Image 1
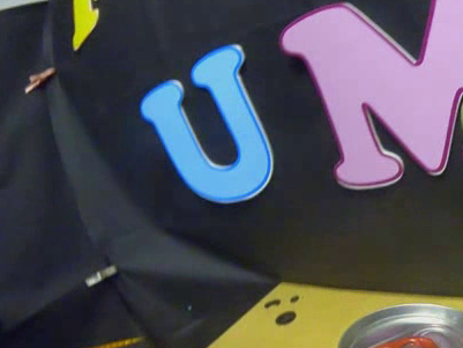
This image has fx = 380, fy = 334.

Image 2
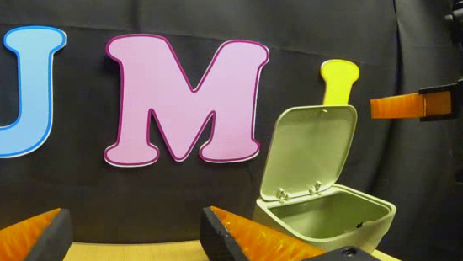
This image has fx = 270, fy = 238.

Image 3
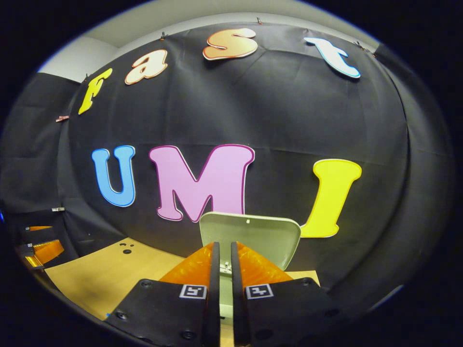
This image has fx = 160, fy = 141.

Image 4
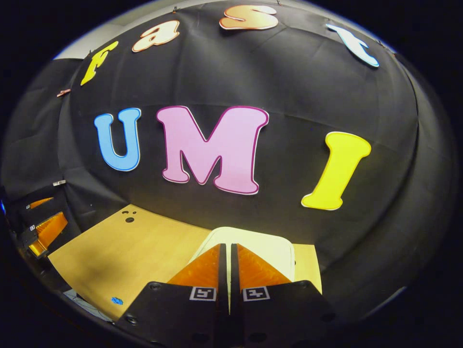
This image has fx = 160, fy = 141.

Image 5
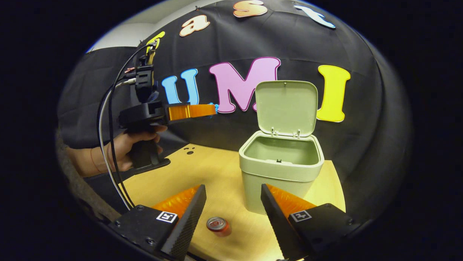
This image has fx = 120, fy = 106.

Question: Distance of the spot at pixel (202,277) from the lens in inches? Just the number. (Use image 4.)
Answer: 3.0

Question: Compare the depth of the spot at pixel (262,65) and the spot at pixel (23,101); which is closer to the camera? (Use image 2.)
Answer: spot at pixel (23,101)

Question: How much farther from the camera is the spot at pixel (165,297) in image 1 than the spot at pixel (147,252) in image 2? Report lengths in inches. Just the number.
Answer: 21.2

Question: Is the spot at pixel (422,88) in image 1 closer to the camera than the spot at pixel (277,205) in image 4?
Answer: yes

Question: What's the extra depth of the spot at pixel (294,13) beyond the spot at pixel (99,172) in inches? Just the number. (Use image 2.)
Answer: 4.0

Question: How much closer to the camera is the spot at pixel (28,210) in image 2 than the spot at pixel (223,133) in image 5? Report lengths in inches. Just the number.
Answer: 14.1

